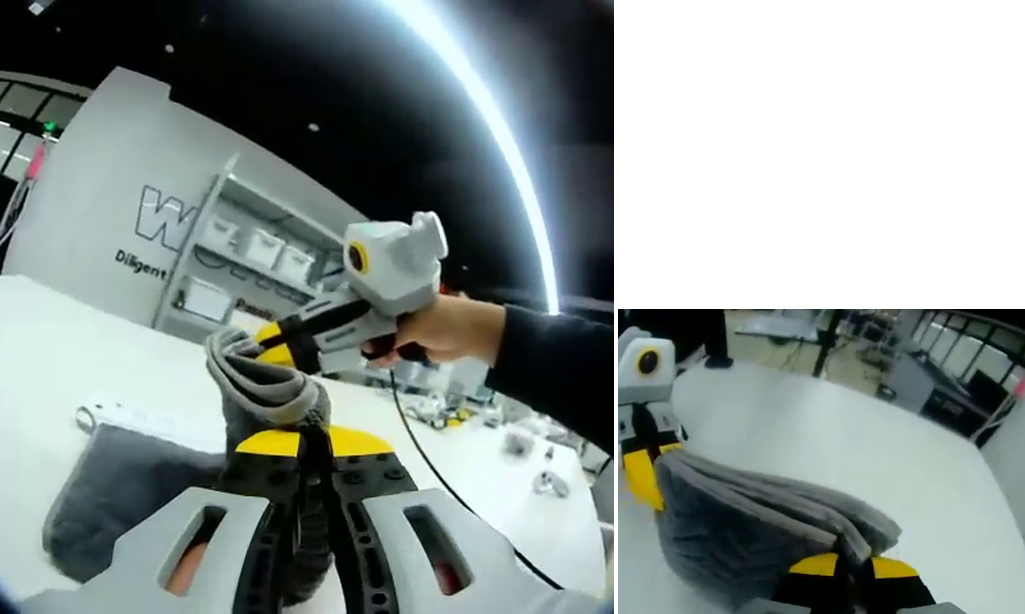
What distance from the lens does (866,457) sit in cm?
42.1

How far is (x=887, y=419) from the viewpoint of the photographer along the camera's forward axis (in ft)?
1.883

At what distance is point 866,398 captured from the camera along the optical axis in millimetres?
639

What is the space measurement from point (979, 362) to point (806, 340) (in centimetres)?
421.9

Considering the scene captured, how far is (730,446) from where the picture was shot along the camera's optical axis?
1.099 feet

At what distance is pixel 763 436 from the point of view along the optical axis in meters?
0.374

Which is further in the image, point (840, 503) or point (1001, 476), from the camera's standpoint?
point (1001, 476)

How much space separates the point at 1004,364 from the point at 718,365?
4.157 m

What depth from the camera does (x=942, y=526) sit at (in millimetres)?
342

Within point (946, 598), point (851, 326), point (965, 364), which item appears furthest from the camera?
point (851, 326)

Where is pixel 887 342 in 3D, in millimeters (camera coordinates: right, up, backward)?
(1502, 2917, -4006)

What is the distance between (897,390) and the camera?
2367mm

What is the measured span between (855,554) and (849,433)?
15.08 inches

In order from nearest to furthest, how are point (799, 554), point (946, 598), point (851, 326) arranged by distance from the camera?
point (799, 554), point (946, 598), point (851, 326)

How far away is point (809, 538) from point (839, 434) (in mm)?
356

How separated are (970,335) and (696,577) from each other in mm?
5322

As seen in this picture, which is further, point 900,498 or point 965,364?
point 965,364

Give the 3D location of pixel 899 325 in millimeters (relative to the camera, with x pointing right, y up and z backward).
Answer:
(1826, 3496, -3907)

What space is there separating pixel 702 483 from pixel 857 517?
0.113 m

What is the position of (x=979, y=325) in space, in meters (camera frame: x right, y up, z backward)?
(3.355, 3.132, -2.567)

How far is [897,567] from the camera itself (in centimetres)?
8.5

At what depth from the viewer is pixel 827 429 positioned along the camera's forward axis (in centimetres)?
44.7

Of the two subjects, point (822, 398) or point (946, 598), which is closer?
point (946, 598)
